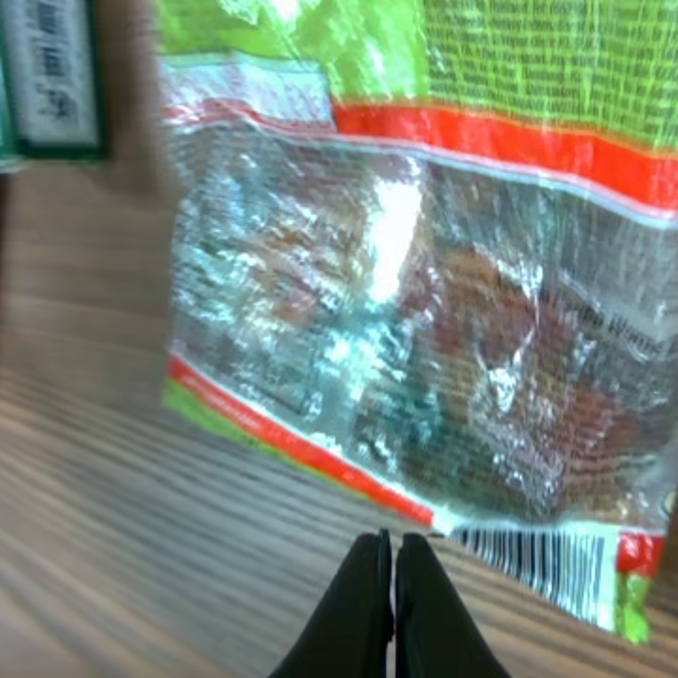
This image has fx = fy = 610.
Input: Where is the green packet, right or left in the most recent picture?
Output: Left
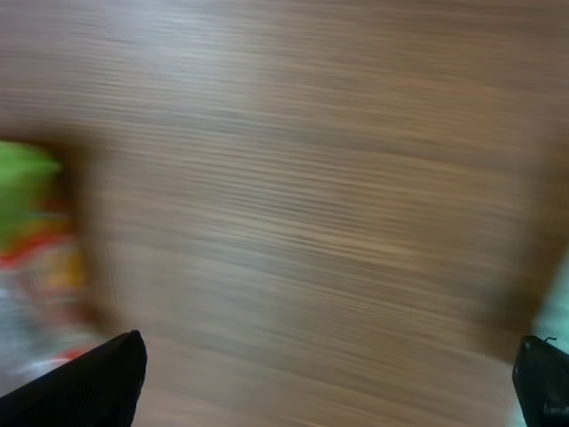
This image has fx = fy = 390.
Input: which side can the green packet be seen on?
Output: Left
